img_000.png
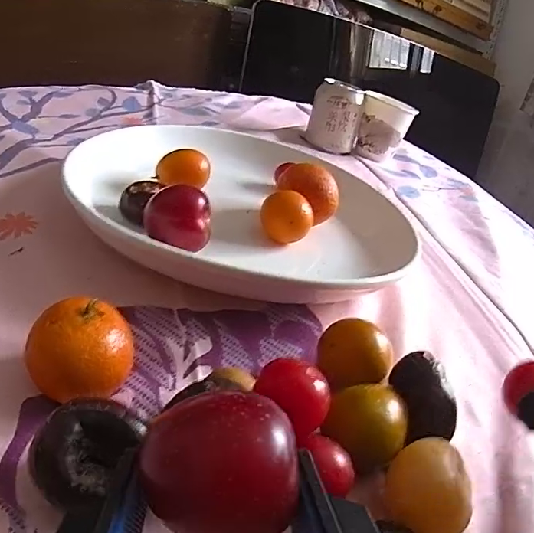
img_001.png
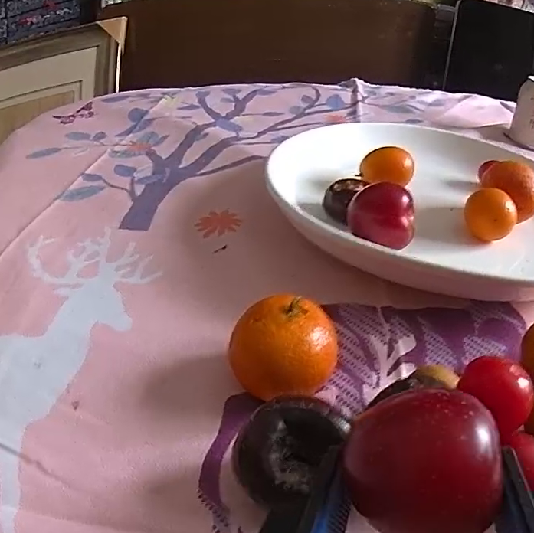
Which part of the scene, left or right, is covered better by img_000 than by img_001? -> right
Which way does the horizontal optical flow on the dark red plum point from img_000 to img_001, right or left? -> right
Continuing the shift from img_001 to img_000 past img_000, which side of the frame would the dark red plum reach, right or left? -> left
